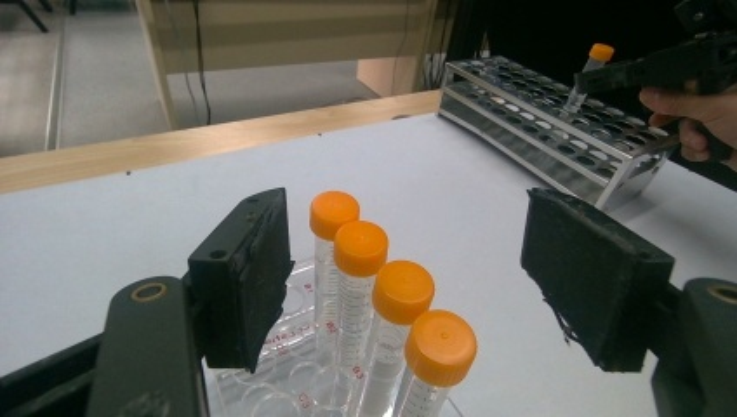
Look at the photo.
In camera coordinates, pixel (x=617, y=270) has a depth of 0.073 m.
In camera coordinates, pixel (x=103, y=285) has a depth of 0.255 m.
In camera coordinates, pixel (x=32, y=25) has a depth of 2.524 m.
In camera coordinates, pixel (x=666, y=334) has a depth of 0.068 m.
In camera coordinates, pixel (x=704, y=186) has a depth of 0.444 m.
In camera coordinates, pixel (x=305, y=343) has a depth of 0.235 m.
